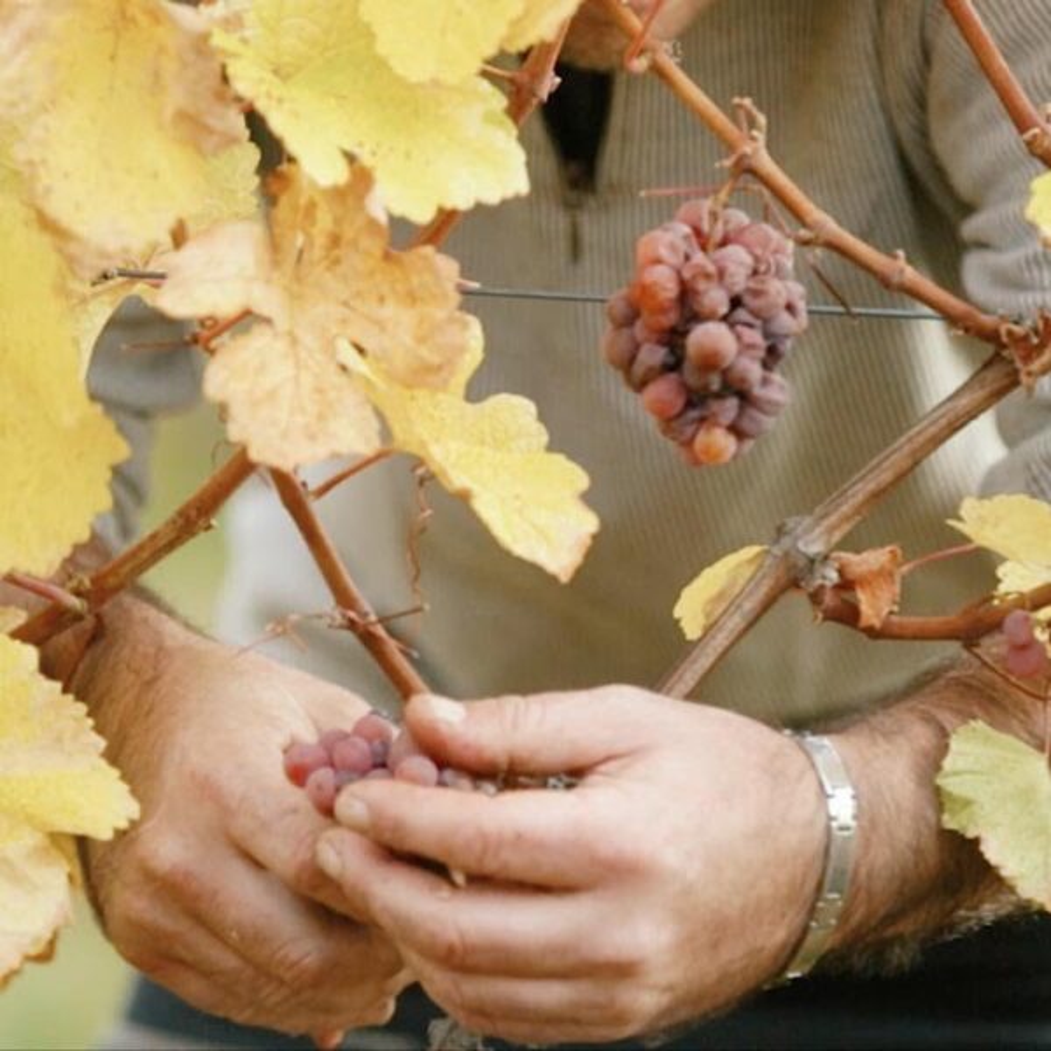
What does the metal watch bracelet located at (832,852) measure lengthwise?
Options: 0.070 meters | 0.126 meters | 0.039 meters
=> 0.070 meters
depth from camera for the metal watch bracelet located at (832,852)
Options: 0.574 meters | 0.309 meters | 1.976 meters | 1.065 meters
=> 1.065 meters
